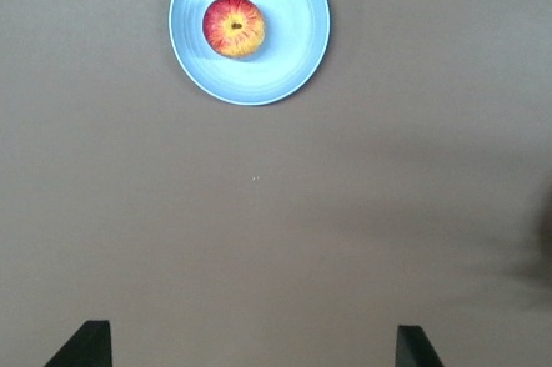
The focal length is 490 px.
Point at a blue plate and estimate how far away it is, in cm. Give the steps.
Pixel: (294, 66)
Edges: (169, 22), (330, 22)
Size in pixels = 330 - 169 = 161 px
True size ≈ 20.0 cm
Distance from the camera = focal length · true size / size in pixels = 490 · 20.0 / 161 = 60.9 cm
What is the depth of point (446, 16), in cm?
61.2
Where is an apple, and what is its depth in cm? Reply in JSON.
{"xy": [234, 26], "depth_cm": 56.0}
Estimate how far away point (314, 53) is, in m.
0.608
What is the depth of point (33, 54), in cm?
63.4
